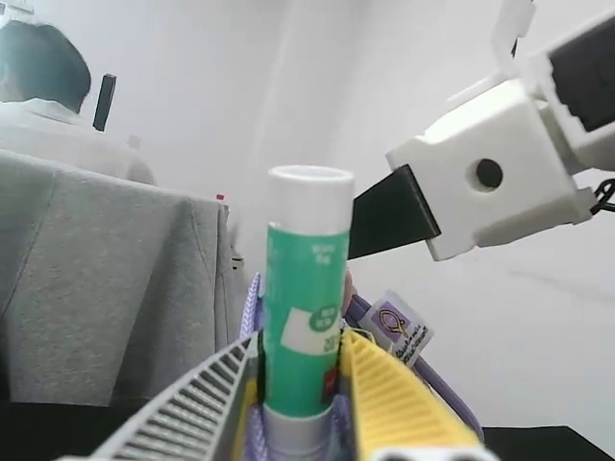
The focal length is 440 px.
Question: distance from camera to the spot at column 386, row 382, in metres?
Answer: 0.099 m

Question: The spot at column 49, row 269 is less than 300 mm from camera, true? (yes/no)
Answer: no

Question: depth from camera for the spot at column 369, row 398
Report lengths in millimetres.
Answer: 94 mm

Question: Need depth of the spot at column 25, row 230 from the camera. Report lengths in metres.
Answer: 0.515 m

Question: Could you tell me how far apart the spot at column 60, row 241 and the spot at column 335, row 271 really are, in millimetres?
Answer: 524 mm

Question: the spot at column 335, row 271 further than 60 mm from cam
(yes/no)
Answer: yes

